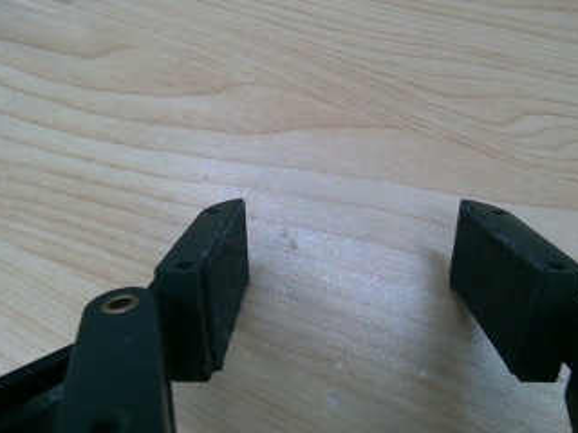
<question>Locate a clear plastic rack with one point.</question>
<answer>not visible</answer>
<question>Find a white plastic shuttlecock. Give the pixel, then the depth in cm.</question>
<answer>not in this picture</answer>
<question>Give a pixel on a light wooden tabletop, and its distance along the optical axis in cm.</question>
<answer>(x=344, y=100), 14.1 cm</answer>
